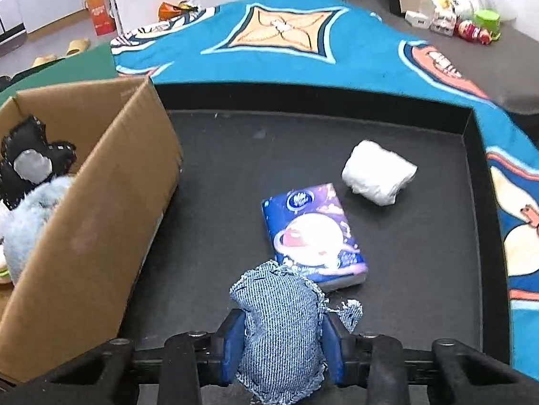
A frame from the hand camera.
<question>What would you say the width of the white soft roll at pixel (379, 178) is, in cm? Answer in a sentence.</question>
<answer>The span of the white soft roll at pixel (379, 178) from edge to edge is 4.4cm.</answer>
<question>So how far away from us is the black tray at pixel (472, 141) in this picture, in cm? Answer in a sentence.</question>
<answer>Measured from the camera, the black tray at pixel (472, 141) is 26.5cm away.</answer>
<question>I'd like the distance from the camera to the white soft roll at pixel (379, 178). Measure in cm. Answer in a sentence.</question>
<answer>The white soft roll at pixel (379, 178) lies at roughly 23.4cm from the camera.</answer>
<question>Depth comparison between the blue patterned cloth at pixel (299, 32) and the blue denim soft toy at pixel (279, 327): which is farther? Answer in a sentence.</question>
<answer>Comparing the blue denim soft toy at pixel (279, 327) and the blue patterned cloth at pixel (299, 32), the more distant object is the blue patterned cloth.</answer>
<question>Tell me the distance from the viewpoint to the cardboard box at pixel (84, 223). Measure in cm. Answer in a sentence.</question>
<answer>From the lens, the cardboard box at pixel (84, 223) is about 15.4cm away.</answer>
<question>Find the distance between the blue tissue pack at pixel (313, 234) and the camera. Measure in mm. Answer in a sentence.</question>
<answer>From the viewpoint of this photo, the blue tissue pack at pixel (313, 234) is 216mm away.</answer>
